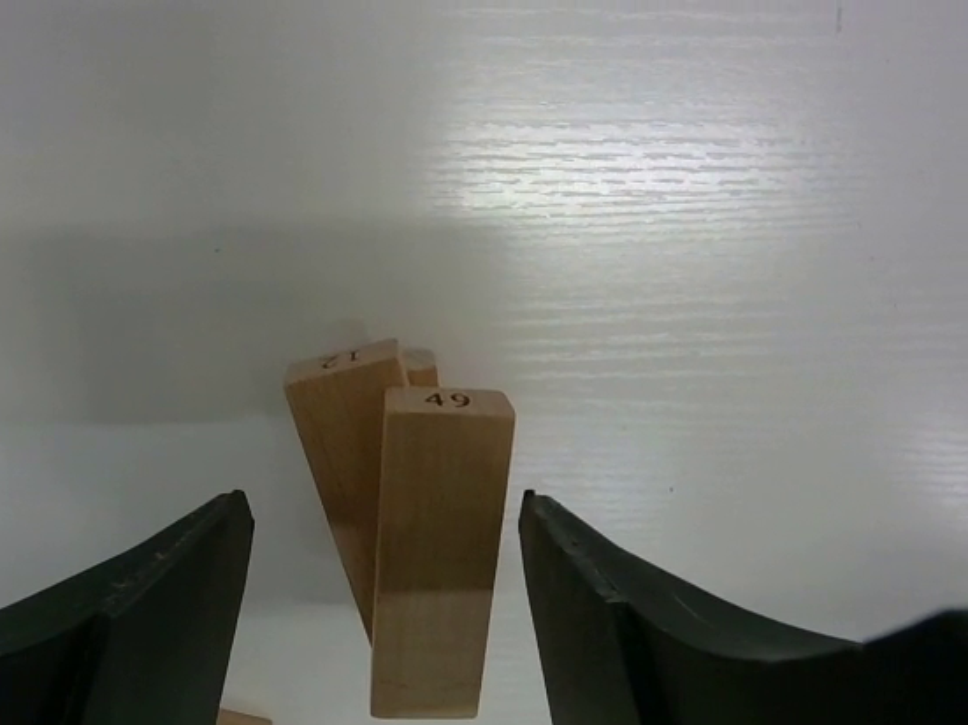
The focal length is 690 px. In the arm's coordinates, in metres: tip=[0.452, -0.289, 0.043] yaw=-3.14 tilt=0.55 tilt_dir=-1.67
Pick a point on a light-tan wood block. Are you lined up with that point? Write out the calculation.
Light-tan wood block: at (332, 390)
Spot straight below the gripper: (381, 507)
Offset right in the picture ≈ -0.010 m
Offset up in the picture ≈ 0.026 m
Picture right, in the arm's axes = (cos(yaw), sin(yaw)) = (cos(-3.14), sin(-3.14)) = (-1.000, -0.002)
Picture up, in the arm's axes = (-sin(yaw), cos(yaw)) = (0.002, -1.000)
Move = offset right × picture right + offset up × picture up = -0.010 × (-1.000, -0.002) + 0.026 × (0.002, -1.000) = (0.010, -0.026) m
New position = tip + move = (0.452, -0.289) + (0.010, -0.026) = (0.462, -0.315) m
Length of the move = √(0.010² + (-0.026)²) = 0.028 m
Lined up (within 0.02 m)? 0.028 ≥ 0.02, so no
